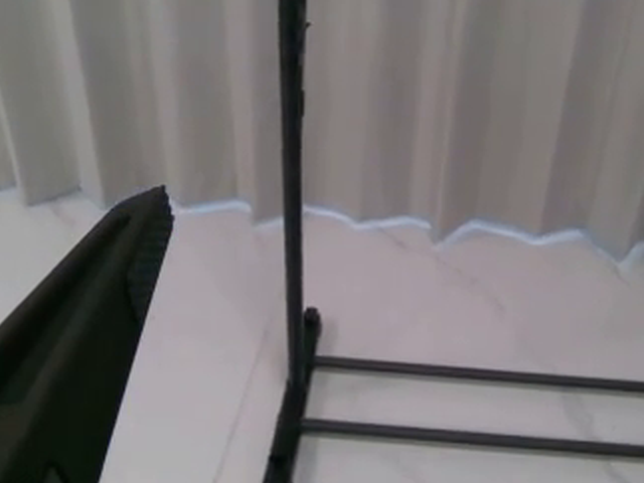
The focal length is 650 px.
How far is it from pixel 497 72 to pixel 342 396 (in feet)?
2.432

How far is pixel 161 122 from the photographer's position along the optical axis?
1483mm

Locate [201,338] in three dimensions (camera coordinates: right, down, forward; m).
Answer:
(-0.213, 0.175, 1.183)

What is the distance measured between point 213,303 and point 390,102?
56.2 centimetres

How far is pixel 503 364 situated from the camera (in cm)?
114.3

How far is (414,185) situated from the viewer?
148.5 cm

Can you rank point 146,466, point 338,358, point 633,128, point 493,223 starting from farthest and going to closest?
point 493,223, point 633,128, point 338,358, point 146,466

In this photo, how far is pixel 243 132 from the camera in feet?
4.779

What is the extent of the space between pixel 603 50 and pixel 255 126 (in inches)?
29.31

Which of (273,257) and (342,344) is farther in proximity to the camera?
(273,257)

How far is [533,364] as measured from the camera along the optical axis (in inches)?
45.00

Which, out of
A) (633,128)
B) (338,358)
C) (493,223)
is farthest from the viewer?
(493,223)

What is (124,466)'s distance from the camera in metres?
0.942

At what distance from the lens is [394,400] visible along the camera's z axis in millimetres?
1066

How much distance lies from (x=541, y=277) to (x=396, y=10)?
636 mm

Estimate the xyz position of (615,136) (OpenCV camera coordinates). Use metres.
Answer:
(0.633, -0.227, 1.345)

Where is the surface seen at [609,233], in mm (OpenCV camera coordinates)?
(659, -18, 1435)

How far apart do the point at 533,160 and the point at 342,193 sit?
0.440 metres

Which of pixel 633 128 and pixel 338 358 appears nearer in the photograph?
pixel 338 358

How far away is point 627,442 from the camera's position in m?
0.992

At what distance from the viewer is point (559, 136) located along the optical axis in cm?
135.0

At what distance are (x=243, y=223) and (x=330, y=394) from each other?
0.573 meters
